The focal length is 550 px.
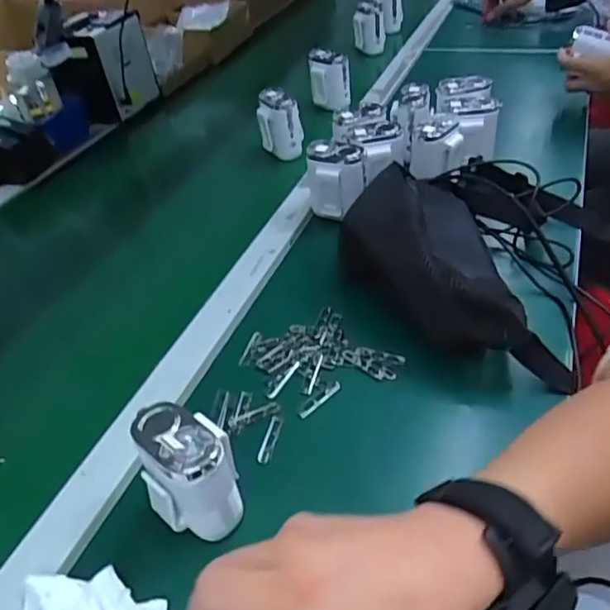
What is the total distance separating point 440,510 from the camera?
0.273m

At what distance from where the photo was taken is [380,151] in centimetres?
63.4

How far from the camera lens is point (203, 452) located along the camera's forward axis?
13.41 inches

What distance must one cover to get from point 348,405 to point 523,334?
5.85 inches

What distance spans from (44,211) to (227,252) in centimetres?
39.0

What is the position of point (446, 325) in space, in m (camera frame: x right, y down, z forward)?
(0.114, 0.016, 0.444)

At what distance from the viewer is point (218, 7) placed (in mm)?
1203

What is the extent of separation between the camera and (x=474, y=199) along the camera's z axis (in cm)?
57.6

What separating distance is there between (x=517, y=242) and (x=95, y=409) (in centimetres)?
50.4

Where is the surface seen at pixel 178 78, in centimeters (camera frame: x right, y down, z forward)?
(-24.5, -44.2, 107.9)

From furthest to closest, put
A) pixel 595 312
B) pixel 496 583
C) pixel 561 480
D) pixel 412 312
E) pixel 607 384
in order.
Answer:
pixel 595 312
pixel 412 312
pixel 607 384
pixel 561 480
pixel 496 583

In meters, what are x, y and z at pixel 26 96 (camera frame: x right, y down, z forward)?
(-0.426, -0.319, 0.848)

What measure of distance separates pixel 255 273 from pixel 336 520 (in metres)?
0.366

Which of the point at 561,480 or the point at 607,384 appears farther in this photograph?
the point at 607,384

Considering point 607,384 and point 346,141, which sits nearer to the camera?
point 607,384

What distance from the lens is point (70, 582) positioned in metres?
0.355

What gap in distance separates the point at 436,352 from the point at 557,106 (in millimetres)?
597

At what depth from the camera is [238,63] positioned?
4.150 feet

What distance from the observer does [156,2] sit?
1.223 m

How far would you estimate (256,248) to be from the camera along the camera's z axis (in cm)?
62.5

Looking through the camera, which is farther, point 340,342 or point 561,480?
point 340,342

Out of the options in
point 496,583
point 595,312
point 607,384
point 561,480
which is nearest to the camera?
point 496,583

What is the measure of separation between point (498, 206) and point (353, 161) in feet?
0.527
